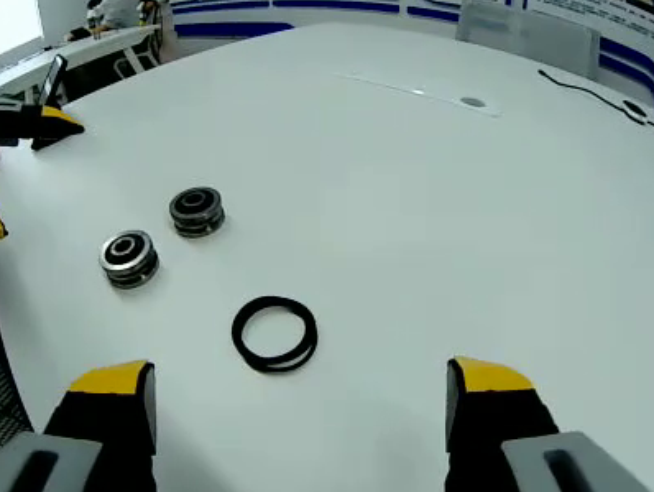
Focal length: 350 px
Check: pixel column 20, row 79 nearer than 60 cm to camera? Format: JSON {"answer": false}
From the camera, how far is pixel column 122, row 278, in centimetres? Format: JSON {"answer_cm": 20.2}
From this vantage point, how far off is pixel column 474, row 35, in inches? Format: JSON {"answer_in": 33.7}
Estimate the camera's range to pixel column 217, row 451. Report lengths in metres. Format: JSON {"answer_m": 0.139}
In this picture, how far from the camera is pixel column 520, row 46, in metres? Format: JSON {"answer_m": 0.794}
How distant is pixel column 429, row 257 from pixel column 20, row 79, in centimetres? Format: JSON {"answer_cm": 194.0}
